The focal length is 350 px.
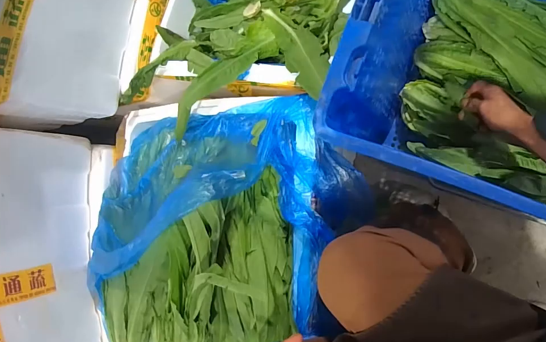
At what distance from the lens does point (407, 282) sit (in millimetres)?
347

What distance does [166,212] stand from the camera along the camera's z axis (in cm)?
50.1

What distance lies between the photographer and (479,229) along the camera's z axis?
26.32 inches

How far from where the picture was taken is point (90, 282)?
674 millimetres

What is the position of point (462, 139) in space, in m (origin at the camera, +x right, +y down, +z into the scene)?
(0.297, -0.056, 0.496)

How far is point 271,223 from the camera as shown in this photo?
1.885 ft

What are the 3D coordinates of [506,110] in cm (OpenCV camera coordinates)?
(29.6, -8.6, 37.4)

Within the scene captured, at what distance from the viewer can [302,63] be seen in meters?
0.541

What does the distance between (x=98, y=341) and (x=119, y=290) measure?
19.7 cm

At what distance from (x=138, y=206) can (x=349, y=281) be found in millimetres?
514

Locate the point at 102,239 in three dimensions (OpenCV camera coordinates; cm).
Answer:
(-33.4, 11.9, 60.5)

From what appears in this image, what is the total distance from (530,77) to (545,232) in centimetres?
38.1

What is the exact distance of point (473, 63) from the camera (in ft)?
1.671

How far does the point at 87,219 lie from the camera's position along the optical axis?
710 millimetres

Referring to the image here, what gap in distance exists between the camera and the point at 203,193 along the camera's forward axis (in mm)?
482
